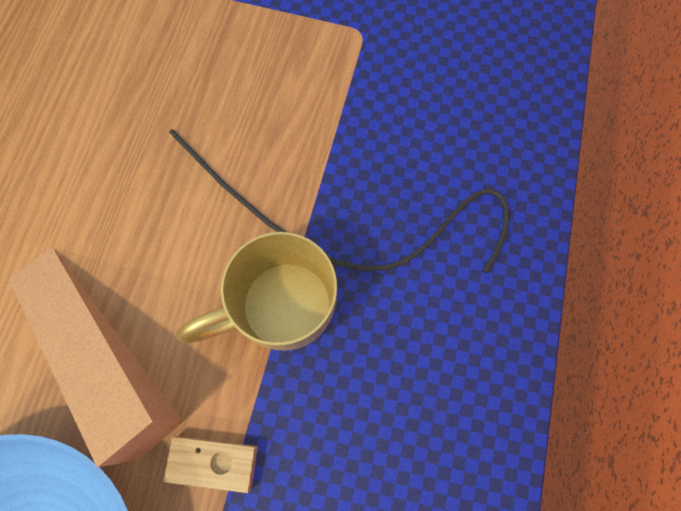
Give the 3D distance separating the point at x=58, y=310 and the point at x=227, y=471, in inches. 6.9 inches
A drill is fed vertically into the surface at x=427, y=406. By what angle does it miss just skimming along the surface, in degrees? 90°
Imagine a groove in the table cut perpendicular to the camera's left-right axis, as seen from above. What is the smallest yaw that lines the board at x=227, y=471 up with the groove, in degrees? 83°
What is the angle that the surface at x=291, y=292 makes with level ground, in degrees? 0°
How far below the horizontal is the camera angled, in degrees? 74°
